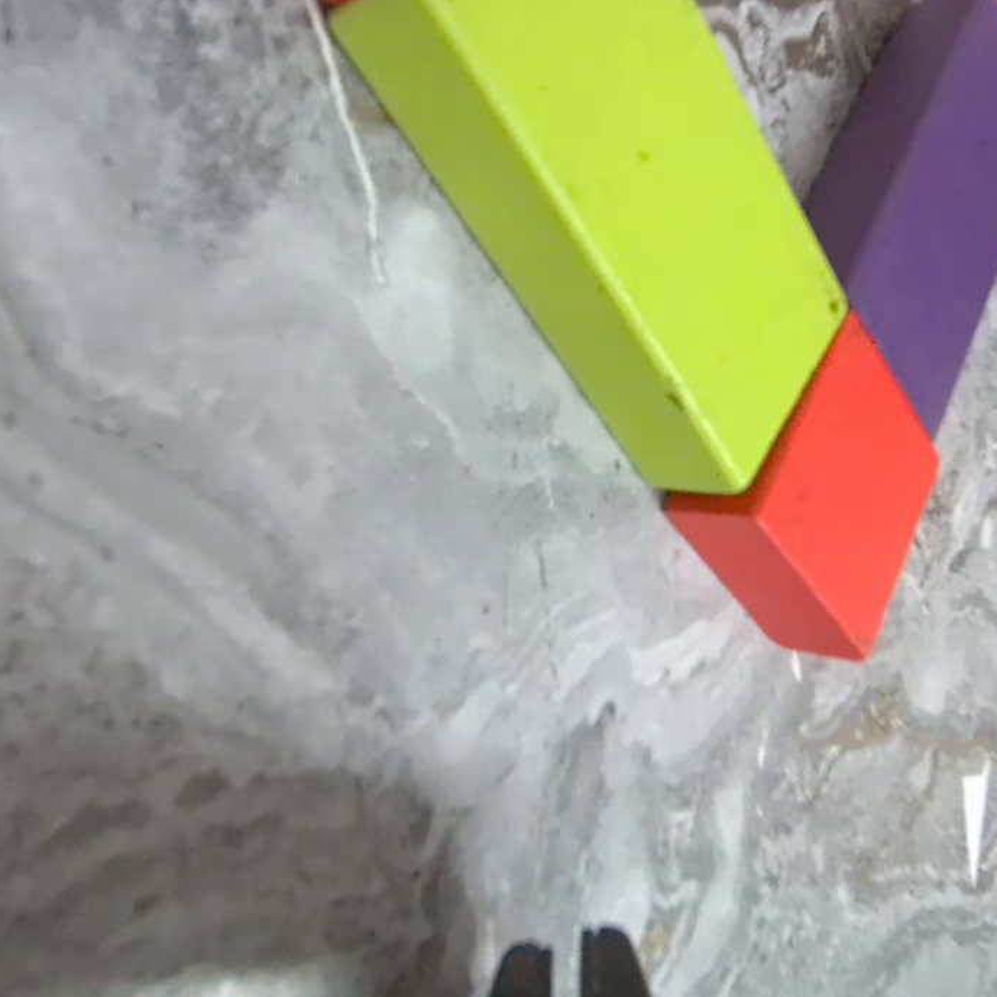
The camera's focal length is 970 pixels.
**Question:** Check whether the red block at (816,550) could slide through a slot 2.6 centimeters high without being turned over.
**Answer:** yes

